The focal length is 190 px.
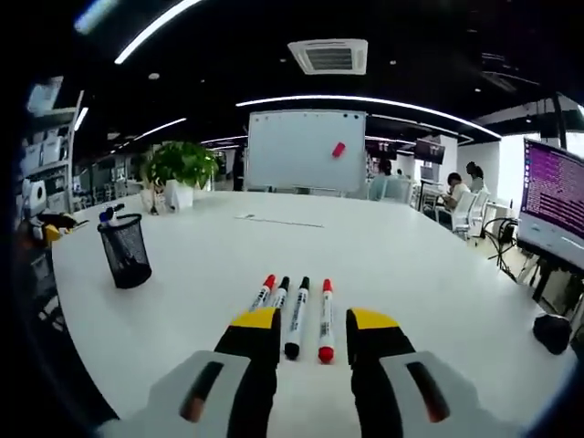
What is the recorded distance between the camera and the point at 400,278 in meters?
0.28

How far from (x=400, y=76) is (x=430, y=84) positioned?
0.61 metres

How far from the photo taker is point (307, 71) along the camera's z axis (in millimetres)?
2275

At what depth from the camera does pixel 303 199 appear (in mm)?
1013

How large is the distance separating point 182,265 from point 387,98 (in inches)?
175.47

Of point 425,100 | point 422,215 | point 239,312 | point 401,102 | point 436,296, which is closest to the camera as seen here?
point 239,312

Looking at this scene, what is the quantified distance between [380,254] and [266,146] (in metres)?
1.30

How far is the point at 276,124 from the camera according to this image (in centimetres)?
133.3

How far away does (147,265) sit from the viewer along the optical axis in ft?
0.77

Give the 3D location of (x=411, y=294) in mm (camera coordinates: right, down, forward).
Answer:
(155, 106, 241)

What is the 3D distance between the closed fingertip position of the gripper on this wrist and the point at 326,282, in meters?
0.14

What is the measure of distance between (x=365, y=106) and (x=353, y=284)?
16.252 feet

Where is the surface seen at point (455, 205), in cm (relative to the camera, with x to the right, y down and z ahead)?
(218.2, -25.3, 218.0)

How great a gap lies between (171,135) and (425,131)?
784.3 cm

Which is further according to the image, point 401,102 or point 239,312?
point 401,102

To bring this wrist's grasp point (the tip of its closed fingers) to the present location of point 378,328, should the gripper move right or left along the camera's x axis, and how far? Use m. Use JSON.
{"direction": "right", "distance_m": 0.025}

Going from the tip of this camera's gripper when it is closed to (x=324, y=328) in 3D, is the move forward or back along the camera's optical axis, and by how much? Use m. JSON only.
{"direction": "forward", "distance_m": 0.048}

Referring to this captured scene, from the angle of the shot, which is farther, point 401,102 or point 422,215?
point 401,102

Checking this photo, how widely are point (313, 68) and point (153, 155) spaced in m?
2.66

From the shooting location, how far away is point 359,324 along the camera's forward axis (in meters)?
0.09

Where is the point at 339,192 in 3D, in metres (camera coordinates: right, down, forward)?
(0.247, -0.226, 1.381)

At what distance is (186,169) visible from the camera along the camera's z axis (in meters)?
0.64

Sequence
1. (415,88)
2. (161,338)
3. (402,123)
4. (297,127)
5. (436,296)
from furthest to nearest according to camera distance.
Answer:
(402,123)
(415,88)
(297,127)
(436,296)
(161,338)

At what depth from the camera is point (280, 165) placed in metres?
1.42

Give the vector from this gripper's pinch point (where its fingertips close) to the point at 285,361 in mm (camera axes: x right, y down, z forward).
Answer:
(-31, 72, 15)

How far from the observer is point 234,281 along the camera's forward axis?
0.27 m

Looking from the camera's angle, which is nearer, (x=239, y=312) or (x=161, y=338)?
(x=161, y=338)
